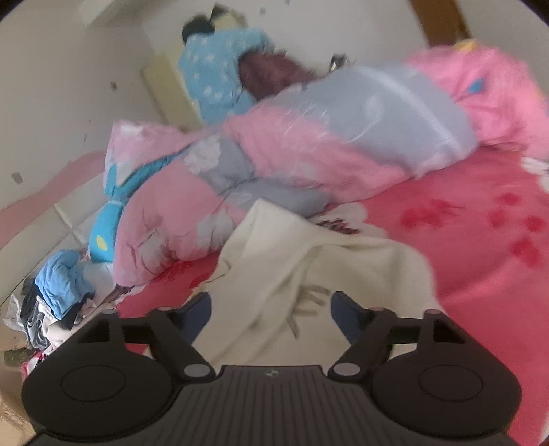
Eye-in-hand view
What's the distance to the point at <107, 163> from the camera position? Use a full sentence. The camera is separated from the point at <107, 163> by 64.9 cm.
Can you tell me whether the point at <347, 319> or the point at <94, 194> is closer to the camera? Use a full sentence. Looking at the point at <347, 319> and the point at <94, 194>, what sits nearer the lens is the point at <347, 319>.
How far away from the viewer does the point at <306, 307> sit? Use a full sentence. The distance from the camera to the point at <306, 307> is 31.6 cm.
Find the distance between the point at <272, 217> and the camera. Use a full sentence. In this image, the depth of the point at <272, 217> is roughly 40.4 cm.
